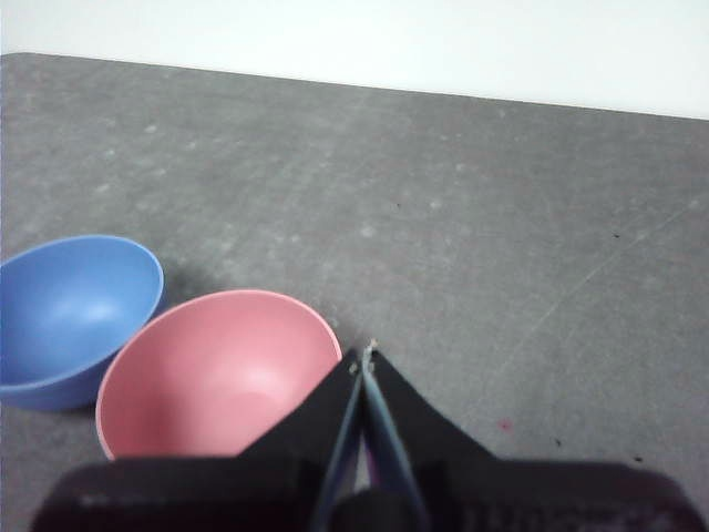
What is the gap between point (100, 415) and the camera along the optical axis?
11.56 inches

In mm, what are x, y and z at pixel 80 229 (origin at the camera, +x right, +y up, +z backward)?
(-295, 36, -524)

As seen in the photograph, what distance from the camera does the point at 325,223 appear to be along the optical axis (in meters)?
0.53

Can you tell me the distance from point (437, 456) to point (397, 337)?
13.50 inches

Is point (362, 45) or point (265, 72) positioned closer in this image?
point (362, 45)

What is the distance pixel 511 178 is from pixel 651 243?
0.16 metres

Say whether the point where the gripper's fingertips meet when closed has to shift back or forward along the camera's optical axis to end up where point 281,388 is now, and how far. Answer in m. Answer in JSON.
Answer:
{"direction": "forward", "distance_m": 0.239}

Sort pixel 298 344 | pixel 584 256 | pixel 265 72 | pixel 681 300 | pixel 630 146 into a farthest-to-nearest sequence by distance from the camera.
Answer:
pixel 265 72, pixel 630 146, pixel 584 256, pixel 681 300, pixel 298 344

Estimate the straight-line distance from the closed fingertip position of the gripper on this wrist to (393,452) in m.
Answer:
0.05

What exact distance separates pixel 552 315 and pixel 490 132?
0.32 meters

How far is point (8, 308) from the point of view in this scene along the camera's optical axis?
1.275 ft

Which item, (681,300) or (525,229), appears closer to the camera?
(681,300)

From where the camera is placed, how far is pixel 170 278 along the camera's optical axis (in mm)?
473

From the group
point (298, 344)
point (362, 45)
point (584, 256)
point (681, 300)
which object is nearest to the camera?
point (298, 344)

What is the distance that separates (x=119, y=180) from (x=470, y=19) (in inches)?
19.57

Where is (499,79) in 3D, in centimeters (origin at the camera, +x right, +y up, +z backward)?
(19.5, 26.7, -72.2)

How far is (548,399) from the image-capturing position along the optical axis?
377 millimetres

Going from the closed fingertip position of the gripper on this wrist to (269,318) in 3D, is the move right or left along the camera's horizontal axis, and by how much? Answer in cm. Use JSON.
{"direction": "left", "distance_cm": 6.9}

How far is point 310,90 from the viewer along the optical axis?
0.76 metres

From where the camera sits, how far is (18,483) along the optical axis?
33.3cm

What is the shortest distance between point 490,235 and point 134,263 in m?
0.34

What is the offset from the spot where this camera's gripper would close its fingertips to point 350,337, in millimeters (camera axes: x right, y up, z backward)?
(-11, -36, -288)

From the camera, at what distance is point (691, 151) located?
0.62 metres

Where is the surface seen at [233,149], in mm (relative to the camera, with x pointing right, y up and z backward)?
(-166, 148, -640)

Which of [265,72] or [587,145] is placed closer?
[587,145]

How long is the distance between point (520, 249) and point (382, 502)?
445 millimetres

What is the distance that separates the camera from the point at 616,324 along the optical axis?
428 millimetres
